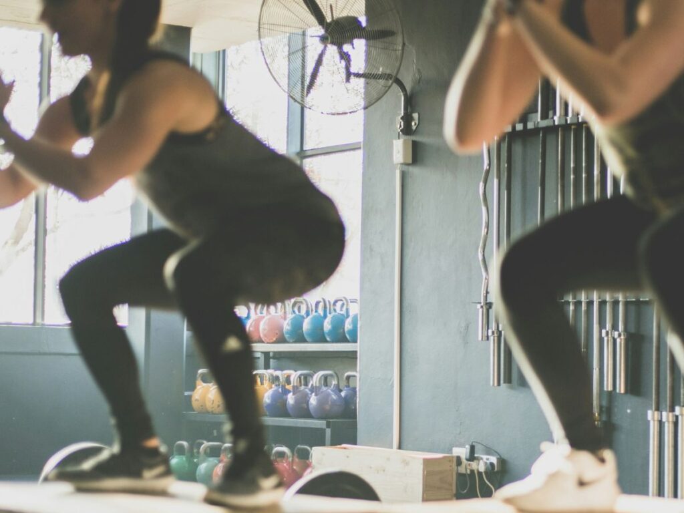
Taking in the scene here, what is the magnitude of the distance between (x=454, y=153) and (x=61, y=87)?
389 centimetres

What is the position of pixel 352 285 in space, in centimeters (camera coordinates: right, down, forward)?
(7, 21, 713)

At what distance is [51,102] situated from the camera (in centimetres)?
217

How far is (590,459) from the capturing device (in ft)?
5.63

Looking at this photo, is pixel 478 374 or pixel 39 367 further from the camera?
pixel 39 367

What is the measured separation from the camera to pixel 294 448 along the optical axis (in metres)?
7.11

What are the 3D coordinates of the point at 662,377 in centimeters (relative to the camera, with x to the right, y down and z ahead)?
(138, 52, 426)

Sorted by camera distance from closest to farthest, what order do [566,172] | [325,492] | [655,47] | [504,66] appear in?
[655,47] < [504,66] < [325,492] < [566,172]

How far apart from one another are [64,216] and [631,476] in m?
4.92

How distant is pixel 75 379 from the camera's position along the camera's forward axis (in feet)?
24.2

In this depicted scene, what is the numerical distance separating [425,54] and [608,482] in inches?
154

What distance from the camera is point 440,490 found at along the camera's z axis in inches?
186

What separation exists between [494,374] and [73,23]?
11.1 feet

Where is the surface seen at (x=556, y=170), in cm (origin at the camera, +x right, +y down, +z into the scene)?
(101, -40, 468)

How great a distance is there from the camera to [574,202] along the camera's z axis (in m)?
4.53

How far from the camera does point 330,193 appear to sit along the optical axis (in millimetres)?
7258

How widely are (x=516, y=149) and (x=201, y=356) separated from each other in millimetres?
3296

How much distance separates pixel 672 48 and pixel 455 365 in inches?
151

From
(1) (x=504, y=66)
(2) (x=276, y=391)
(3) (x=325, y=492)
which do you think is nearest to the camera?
(1) (x=504, y=66)

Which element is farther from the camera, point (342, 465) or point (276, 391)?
point (276, 391)

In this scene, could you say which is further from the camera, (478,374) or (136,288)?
(478,374)

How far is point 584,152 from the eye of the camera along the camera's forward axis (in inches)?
178

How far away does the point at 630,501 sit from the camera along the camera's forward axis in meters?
2.05
